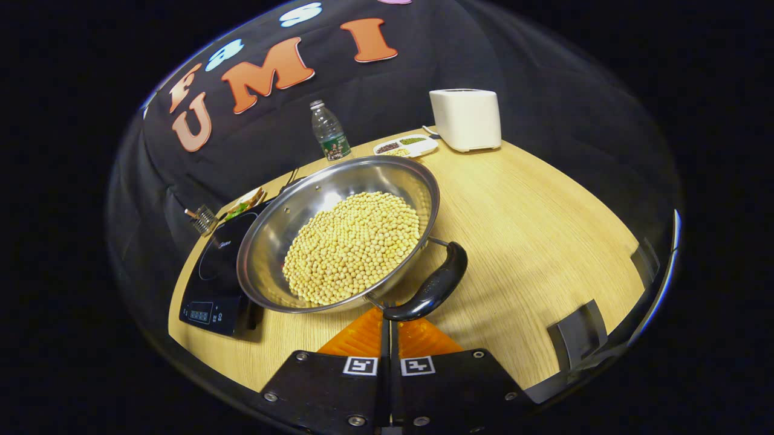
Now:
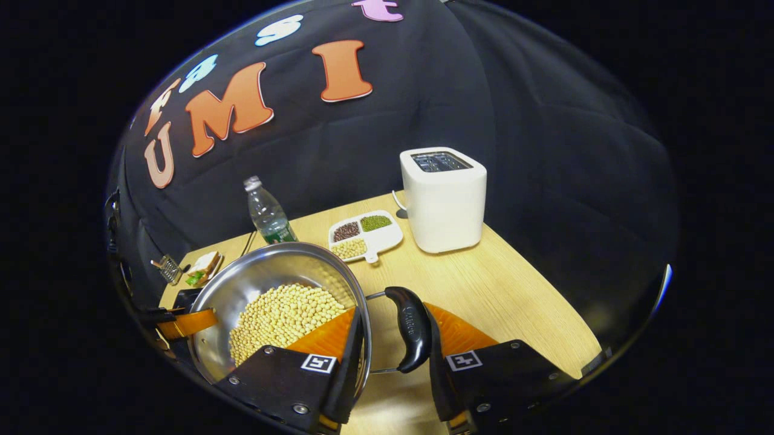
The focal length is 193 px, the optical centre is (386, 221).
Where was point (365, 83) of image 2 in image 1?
[391, 49]
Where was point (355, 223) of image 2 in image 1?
[394, 143]
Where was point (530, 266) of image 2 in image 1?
[544, 163]
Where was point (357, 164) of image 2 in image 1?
[390, 109]
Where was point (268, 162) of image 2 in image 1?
[310, 110]
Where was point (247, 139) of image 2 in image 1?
[288, 94]
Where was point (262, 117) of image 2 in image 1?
[304, 75]
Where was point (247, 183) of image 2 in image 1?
[311, 104]
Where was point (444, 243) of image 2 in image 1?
[473, 144]
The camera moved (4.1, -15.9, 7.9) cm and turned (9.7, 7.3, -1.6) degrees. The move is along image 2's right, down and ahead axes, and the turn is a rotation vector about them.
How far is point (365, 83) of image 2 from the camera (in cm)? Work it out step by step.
Same point in image 1: (391, 49)
Lens distortion: too large to triangulate
Depth ≈ 44.6 cm
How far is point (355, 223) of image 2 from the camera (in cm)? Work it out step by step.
Same point in image 1: (394, 143)
Lens distortion: too large to triangulate
Depth ≈ 45.6 cm
